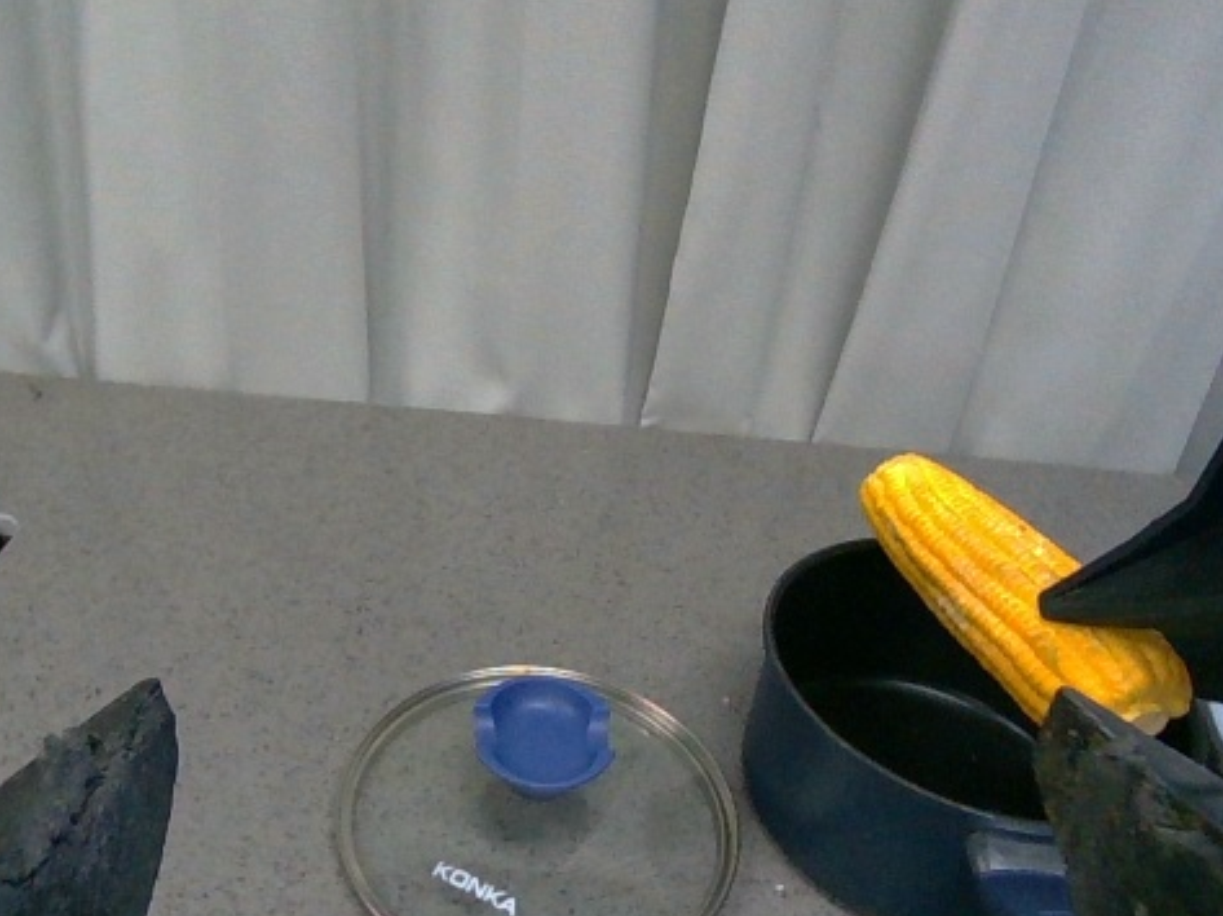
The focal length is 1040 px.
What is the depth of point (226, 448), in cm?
68.8
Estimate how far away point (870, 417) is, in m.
0.728
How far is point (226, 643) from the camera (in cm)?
52.8
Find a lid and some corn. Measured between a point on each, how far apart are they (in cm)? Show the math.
Lid: pixel (541, 826), depth ≈ 43.9 cm
Corn: pixel (978, 565), depth ≈ 33.7 cm
Offset across the image ≈ 18.0 cm
Depth offset = 43.9 - 33.7 = 10.2 cm
Total distance = sqrt(offset across the image^2 + depth offset^2) = sqrt(18.0^2 + 10.2^2) = 20.7 cm
